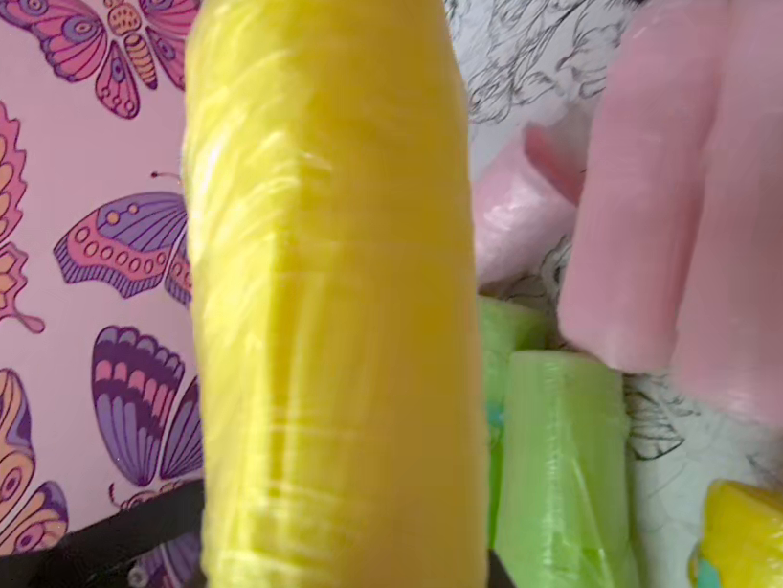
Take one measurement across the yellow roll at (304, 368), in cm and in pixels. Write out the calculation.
Actual size ≈ 3.8 cm
Edges: (199, 370), (480, 365)
Size in pixels = sqrt((480 - 199)^2 + (370 - 365)^2) = 281 px
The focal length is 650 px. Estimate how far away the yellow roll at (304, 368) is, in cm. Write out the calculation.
Distance = focal length * actual size / size in pixels = 650 * 3.8 / 281 = 8.8 cm
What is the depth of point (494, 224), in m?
0.324
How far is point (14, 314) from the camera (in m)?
0.587
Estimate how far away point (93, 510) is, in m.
0.608
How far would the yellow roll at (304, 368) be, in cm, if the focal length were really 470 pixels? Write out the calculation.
Distance = focal length * actual size / size in pixels = 470 * 3.8 / 281 = 6.4 cm
